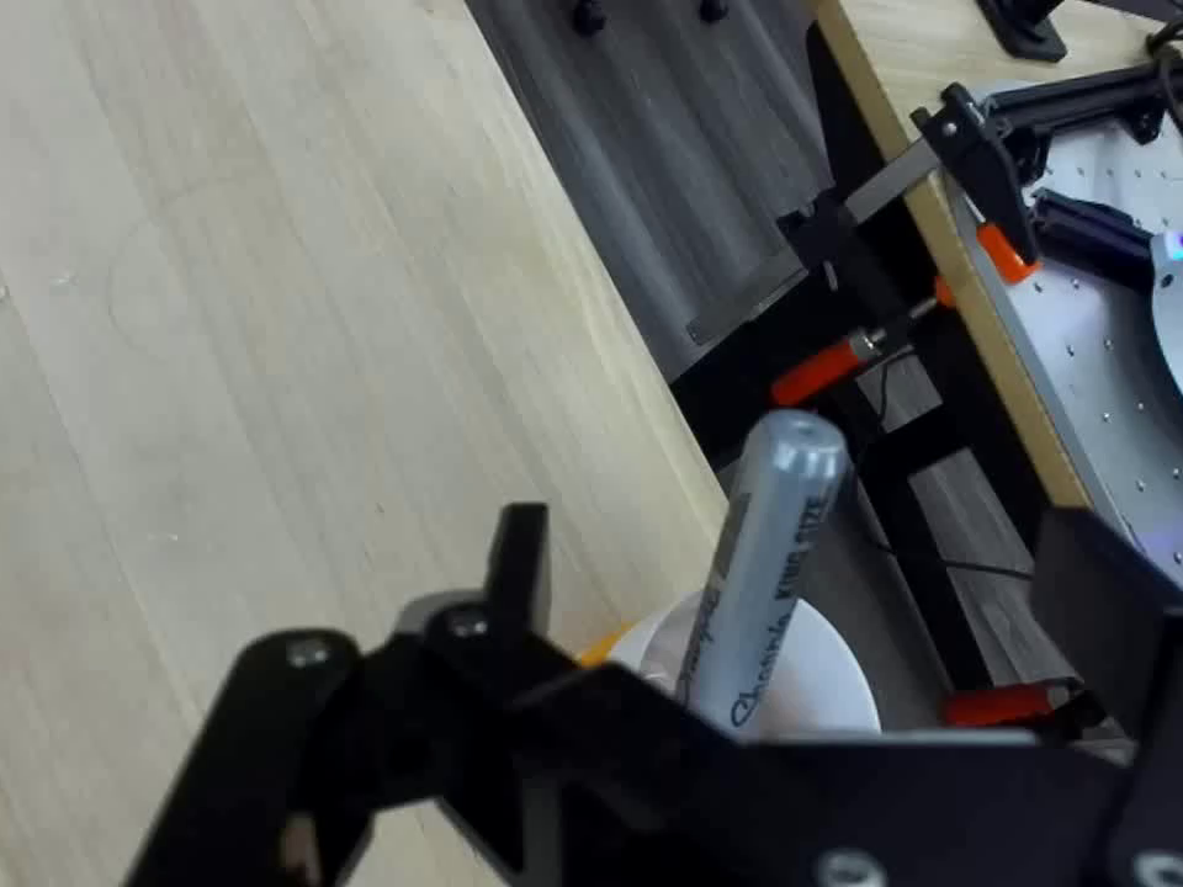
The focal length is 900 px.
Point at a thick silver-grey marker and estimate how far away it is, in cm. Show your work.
Pixel: (794, 469)
Edges: (715, 552), (798, 583)
Size in pixels = √((798 − 715)² + (583 − 552)²) = 89 px
True size ≈ 1.9 cm
Distance = focal length × true size ÷ size in pixels = 900 × 1.9 ÷ 89 = 19.2 cm
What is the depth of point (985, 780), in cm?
9.1
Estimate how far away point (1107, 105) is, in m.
0.58
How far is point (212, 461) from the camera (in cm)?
25.2
